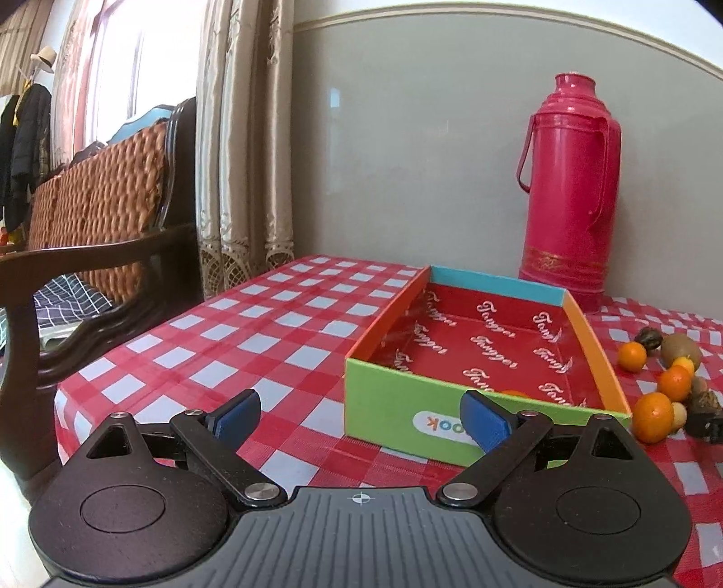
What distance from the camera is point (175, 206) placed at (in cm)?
66.0

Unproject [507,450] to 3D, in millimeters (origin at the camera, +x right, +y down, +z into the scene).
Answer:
(37, 35, 75)

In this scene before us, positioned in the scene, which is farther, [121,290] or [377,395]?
[121,290]

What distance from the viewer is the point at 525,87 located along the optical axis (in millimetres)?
456

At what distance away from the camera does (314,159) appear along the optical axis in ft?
2.159

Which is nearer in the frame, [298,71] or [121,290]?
[298,71]

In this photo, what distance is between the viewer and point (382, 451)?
7.66 inches

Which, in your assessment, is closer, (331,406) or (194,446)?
(194,446)

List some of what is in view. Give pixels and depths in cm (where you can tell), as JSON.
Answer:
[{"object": "plain grey wall", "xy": [407, 149], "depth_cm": 58.3}, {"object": "dark wooden chair", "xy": [104, 253], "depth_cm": 47.5}, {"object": "bright window", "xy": [113, 86]}]

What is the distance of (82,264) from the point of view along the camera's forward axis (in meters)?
0.434

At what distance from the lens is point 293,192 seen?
700 mm

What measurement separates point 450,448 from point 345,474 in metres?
0.062

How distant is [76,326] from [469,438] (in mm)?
764

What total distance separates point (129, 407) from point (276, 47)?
678 millimetres

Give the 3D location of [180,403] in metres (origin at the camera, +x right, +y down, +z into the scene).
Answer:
(-0.136, 0.068, 0.222)

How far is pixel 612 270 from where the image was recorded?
0.497 m

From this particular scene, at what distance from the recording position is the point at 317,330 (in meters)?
0.349

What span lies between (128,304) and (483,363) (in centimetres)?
71.1
